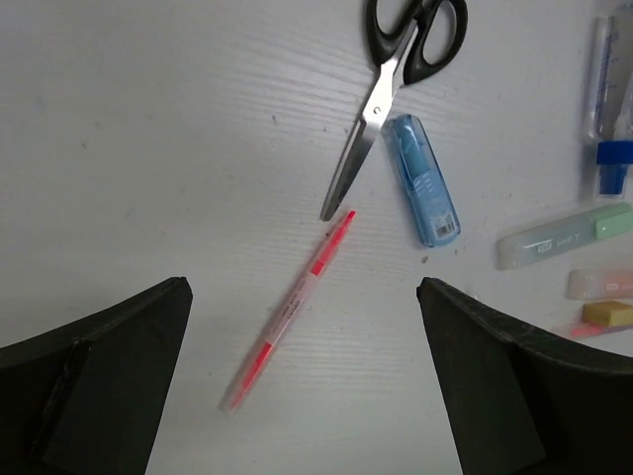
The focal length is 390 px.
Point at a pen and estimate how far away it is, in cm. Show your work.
Location: (284, 317)
Edge pixels: (225, 411), (351, 210)
Apparent size = sqrt((351 - 225)^2 + (411 - 210)^2) = 237 px
Actual size: about 14.0 cm
Distance = focal length * actual size / apparent size = 390 * 14.0 / 237 = 23.0 cm
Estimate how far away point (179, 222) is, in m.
0.21
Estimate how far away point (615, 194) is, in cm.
27.3
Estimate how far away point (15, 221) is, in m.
0.18
